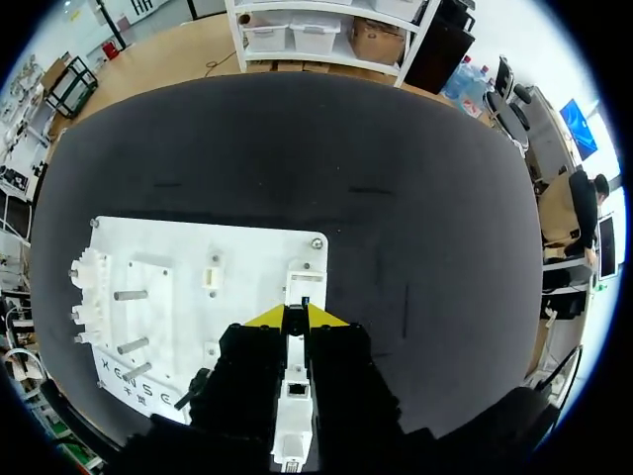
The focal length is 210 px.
I'm trying to figure out if the point at (x=311, y=279) or the point at (x=475, y=311) is closer to the camera. Which? The point at (x=311, y=279).
Does the point at (x=297, y=76) sit beyond the 20 inches mark from the camera? Return a boolean. False
Find the distance between the point at (x=164, y=352) and the camera. Around 6 inches.
Where along the depth axis is the point at (x=199, y=288), counting from the camera? Around 6 inches.
